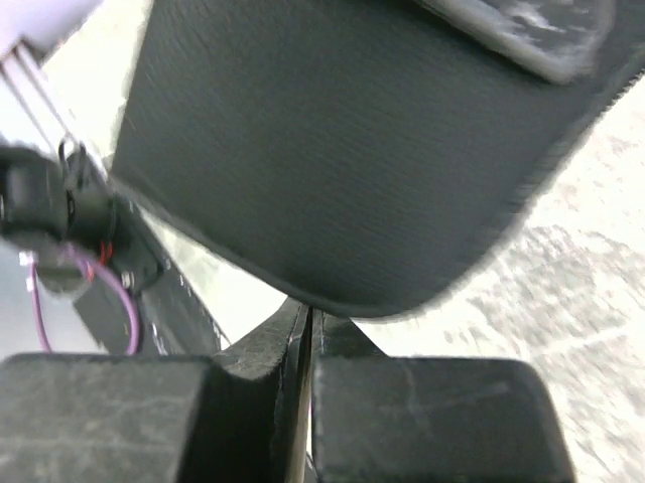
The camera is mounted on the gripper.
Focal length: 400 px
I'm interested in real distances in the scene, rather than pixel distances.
Distance from point [144, 50] to point [568, 48]?
81 mm
Estimate how far from the lens point [601, 83] is.
It's roughly 68 mm from the lens.
Depth of point [92, 161] from the viewer?
I'd estimate 484 mm.
Would you say point [568, 48] or point [143, 335] is farther from the camera?
It would be point [143, 335].
Between point [595, 446] and point [144, 50], which is further from where the shot was taken?
It's point [595, 446].
the depth at point [526, 283]?
That's 359 mm.
Point [526, 283] to point [143, 335], how far?
approx 396 mm
